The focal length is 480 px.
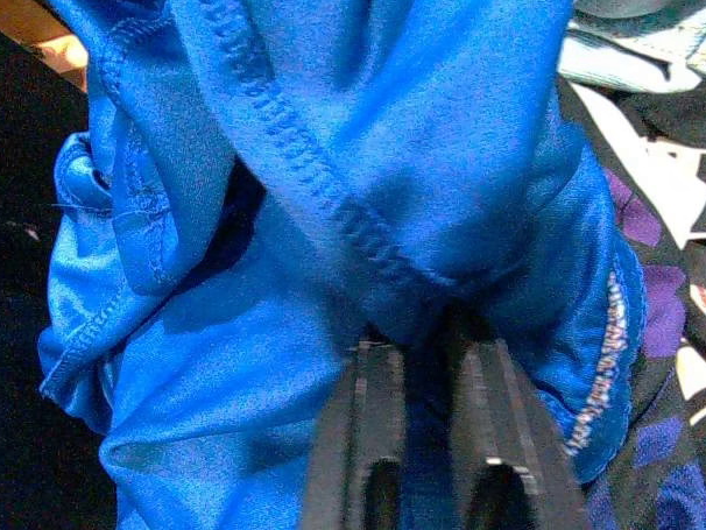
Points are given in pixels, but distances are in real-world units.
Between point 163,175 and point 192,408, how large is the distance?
0.199ft

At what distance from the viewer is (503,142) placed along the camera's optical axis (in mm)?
74

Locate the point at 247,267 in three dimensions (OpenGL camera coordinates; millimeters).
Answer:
(-28, -1, -125)

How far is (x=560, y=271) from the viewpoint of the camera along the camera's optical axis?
0.102 m

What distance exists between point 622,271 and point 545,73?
0.062 m

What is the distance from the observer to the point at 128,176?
0.127 m

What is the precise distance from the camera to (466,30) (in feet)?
0.240

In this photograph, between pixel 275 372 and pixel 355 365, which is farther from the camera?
pixel 275 372

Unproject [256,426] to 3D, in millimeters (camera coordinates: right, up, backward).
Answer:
(-24, -40, -118)

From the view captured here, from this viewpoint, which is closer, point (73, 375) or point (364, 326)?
point (364, 326)

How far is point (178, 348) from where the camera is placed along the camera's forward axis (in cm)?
13.4

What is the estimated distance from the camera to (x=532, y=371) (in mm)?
105

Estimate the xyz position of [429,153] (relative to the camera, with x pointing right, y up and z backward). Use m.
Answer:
(0.012, 0.018, -0.076)

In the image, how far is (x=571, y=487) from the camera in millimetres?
64

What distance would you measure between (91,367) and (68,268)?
0.034 m

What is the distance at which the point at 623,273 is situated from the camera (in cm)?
11.3

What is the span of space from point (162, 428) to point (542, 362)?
0.295 ft

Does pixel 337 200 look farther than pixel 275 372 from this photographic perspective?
No

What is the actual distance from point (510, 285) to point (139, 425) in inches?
3.68

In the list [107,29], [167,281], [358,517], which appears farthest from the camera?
[167,281]

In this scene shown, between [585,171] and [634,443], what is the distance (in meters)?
0.075

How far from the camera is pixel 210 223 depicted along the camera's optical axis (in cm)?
10.7

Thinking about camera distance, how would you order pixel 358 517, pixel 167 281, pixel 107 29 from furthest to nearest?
1. pixel 167 281
2. pixel 107 29
3. pixel 358 517
